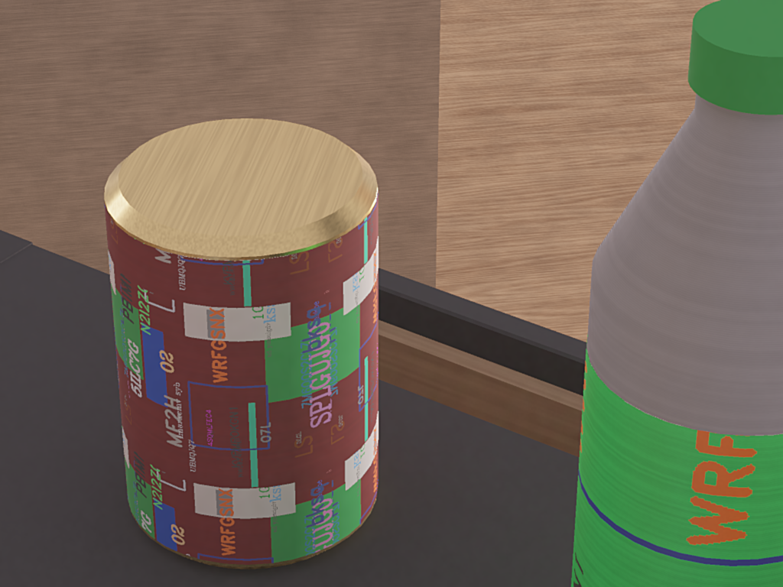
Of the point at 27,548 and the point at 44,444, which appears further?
the point at 44,444

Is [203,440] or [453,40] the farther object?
[453,40]

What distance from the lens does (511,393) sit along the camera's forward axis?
28.93 inches

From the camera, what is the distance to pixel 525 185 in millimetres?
3344

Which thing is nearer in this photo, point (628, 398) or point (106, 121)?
point (628, 398)

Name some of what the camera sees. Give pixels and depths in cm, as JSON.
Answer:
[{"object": "can", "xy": [246, 339], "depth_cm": 54.9}]

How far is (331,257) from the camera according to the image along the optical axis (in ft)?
1.80

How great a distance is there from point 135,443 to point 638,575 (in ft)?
0.56

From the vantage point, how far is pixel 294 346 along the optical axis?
55.4 cm

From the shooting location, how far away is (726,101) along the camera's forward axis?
0.43 meters

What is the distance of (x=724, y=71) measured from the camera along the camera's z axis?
0.42 metres

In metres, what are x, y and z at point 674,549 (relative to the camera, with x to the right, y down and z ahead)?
(0.063, 0.057, 0.467)

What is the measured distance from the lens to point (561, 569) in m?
0.60

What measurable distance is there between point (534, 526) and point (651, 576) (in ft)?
0.46

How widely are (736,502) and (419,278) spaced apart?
6.160 feet

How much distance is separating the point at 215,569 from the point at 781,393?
211 millimetres

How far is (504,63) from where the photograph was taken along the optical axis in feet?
12.21

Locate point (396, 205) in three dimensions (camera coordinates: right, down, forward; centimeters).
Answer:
(0.5, -9.5, 227.9)
